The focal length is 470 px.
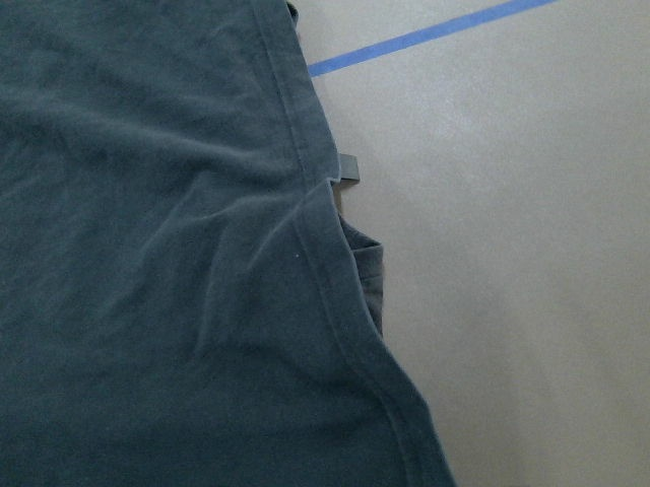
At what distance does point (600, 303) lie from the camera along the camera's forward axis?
222 millimetres

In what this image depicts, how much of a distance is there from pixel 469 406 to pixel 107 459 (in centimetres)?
18.0

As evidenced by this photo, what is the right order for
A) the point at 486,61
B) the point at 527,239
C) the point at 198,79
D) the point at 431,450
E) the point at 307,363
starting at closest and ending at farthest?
the point at 431,450, the point at 307,363, the point at 527,239, the point at 486,61, the point at 198,79

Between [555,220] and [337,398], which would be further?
[555,220]

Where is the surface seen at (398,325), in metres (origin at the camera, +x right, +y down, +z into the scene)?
(0.037, 0.042, 0.238)

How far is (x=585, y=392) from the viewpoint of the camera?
21.1 centimetres

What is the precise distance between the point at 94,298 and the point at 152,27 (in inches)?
7.51

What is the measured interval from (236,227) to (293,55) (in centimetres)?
12.2

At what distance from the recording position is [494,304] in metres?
0.232

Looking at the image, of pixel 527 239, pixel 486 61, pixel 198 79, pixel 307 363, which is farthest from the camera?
pixel 198 79

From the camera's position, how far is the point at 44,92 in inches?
12.90

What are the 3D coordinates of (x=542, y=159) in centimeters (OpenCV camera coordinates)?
(11.6, -4.4, 25.1)

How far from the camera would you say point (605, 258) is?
22.9cm

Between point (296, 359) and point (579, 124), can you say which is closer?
point (296, 359)

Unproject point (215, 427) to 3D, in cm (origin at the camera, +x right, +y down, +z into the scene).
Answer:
(-5.2, 8.8, 22.3)

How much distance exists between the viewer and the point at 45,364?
25.9cm

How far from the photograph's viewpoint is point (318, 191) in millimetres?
224

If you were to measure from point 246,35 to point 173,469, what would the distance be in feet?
0.841

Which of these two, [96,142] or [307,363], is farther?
[96,142]

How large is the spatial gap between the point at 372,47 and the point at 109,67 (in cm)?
18.1

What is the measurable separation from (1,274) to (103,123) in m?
0.113

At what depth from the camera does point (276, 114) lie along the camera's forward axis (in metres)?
0.283

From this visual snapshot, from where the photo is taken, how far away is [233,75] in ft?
0.975
